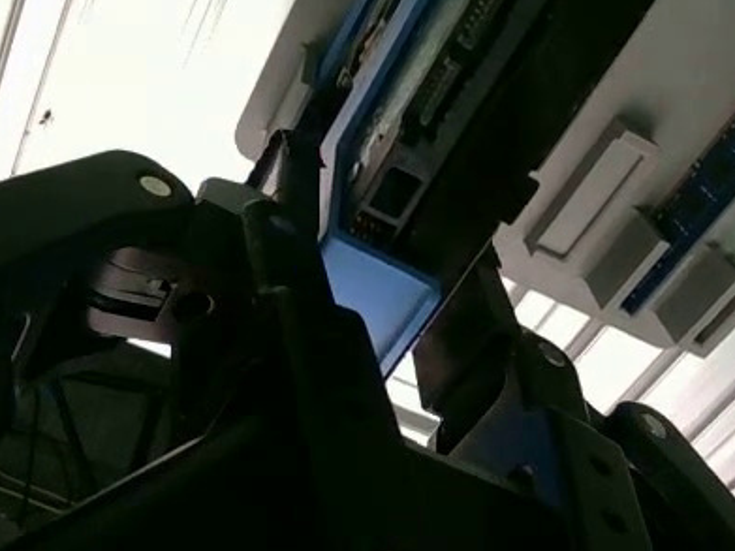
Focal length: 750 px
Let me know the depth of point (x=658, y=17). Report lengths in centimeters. About 25.1 centimeters.
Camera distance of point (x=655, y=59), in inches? About 10.2 inches.
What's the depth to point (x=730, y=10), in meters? About 0.251 meters.
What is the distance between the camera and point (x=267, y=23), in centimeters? About 25.5 centimeters.
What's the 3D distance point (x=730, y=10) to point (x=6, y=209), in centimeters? About 24.6 centimeters.
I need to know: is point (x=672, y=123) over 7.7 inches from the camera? Yes.
